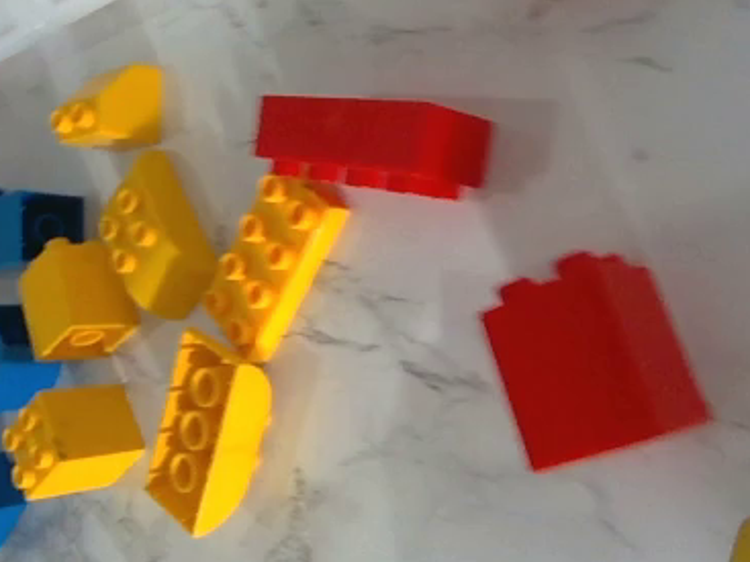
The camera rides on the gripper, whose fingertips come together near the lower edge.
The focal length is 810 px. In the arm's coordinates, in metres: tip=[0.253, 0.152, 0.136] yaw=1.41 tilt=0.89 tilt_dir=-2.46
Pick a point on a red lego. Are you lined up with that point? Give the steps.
Red lego: at (595, 362)
Going straight down, the gripper lands at: (702, 448)
Offset right in the picture ~ -0.010 m
Offset up in the picture ~ 0.021 m
Picture right, in the arm's axes = (cos(yaw), sin(yaw)) = (cos(1.41), sin(1.41)) = (0.160, 0.987)
Picture up, in the arm's axes = (-sin(yaw), cos(yaw)) = (-0.987, 0.160)
Move = offset right * picture right + offset up * picture up = -0.010 * (0.160, 0.987) + 0.021 * (-0.987, 0.160) = (-0.022, -0.007) m
New position = tip + move = (0.253, 0.152) + (-0.022, -0.007) = (0.231, 0.145) m
Length of the move = sqrt((-0.022)**2 + (-0.007)**2) = 0.023 m
Lined up (within 0.02 m)? 0.023 >= 0.02, so no
